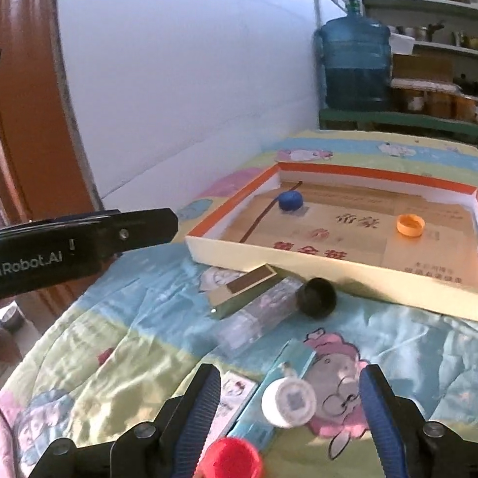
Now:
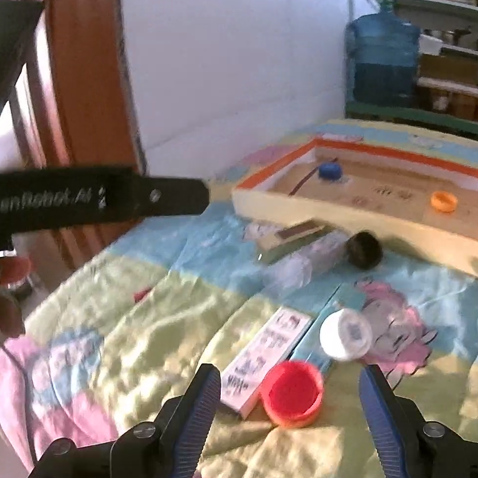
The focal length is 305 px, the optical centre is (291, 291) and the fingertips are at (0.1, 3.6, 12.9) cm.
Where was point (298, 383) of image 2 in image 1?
[237, 457]
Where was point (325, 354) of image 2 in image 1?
[268, 422]
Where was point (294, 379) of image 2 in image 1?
[234, 453]
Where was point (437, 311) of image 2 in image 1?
[393, 362]
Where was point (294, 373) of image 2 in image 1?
[234, 447]
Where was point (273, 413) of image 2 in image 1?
out of view
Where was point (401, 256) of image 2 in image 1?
[358, 299]
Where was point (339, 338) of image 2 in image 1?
[278, 409]
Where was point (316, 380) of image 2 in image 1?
[253, 455]
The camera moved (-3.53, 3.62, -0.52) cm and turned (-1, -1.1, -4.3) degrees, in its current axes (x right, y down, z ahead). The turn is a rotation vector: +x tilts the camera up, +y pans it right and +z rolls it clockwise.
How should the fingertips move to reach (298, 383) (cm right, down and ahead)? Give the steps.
Same point in image 1: (237, 457)
Lens distortion: too large to triangulate
Depth by eye ~ 14.7 cm
Right of the camera ~ 0.3 cm
Down from the camera ~ 4.6 cm
From the fingertips = (right, down, depth) - fingertips = (0.3, 4.6, 14.7) - (0.1, 3.6, 12.9) = (0.2, 1.0, 1.8) cm
Would the fingertips close on that exact spot? maybe
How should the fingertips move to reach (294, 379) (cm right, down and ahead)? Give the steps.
Same point in image 1: (234, 453)
Lens distortion: too large to triangulate
Depth by eye ~ 14.8 cm
Right of the camera = (x - centre x) * depth / focal length = (294 - 291) * 14.8 / 305 = 0.1 cm
Down from the camera = (y - centre y) * depth / focal length = (379 - 291) * 14.8 / 305 = 4.3 cm
From the fingertips = (right, down, depth) - fingertips = (0.1, 4.3, 14.8) - (0.1, 3.6, 12.9) = (0.0, 0.7, 1.9) cm
Would the fingertips close on that exact spot? no
